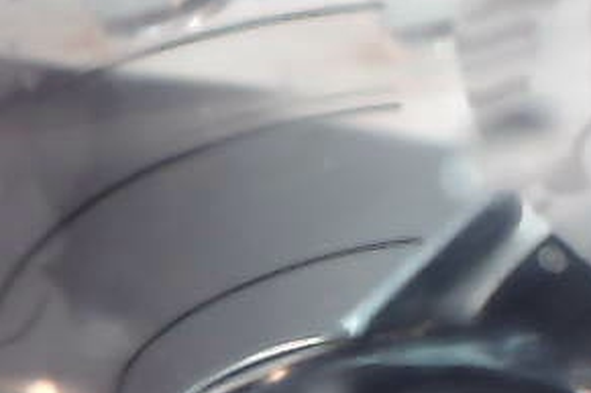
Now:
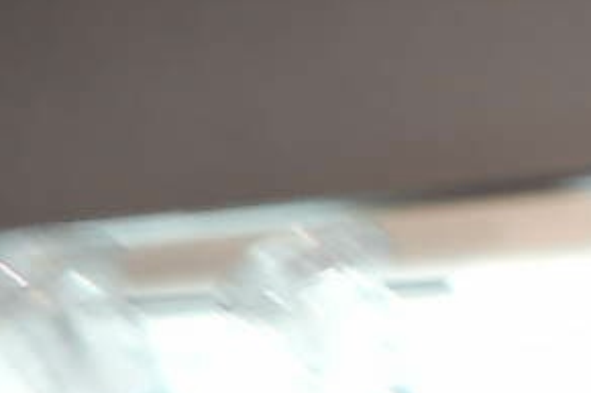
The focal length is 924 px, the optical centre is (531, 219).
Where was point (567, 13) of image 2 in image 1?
out of view
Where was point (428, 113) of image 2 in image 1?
out of view
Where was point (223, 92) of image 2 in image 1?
out of view
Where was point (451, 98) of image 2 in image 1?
out of view
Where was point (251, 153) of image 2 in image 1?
out of view
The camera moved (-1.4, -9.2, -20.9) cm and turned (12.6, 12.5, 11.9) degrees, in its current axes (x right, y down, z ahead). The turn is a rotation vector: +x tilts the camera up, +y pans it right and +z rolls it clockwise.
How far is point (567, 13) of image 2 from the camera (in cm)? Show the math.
Same point in image 1: out of view, so can't triangulate
Depth ~ 66.5 cm
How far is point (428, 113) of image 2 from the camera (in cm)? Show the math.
Same point in image 1: out of view, so can't triangulate
Depth ~ 74.9 cm
